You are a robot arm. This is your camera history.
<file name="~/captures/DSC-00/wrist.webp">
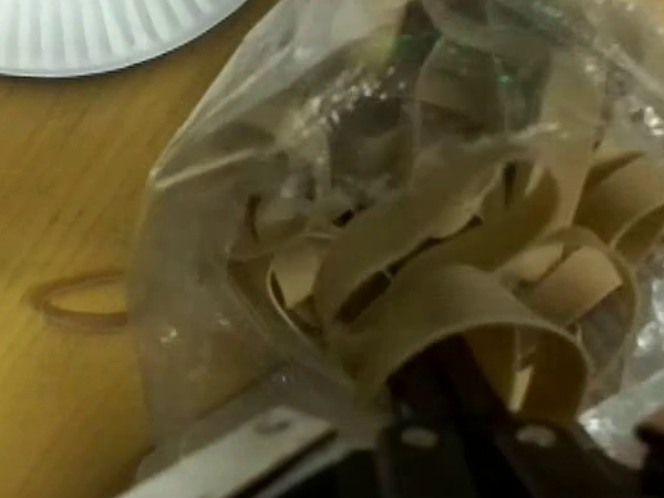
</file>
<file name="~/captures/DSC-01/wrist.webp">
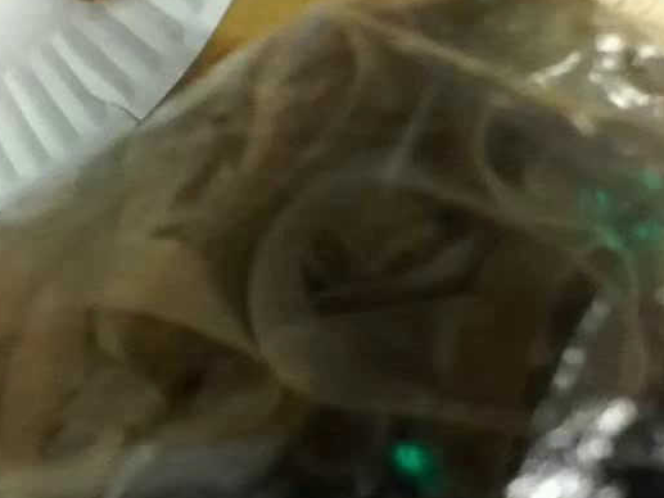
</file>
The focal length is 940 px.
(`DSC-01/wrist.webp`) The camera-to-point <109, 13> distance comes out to 22.8 cm.
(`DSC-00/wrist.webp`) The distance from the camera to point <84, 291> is 40.8 cm.
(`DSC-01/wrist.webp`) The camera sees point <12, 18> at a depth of 23.0 cm.
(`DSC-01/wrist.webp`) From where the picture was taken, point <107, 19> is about 22.8 cm away.
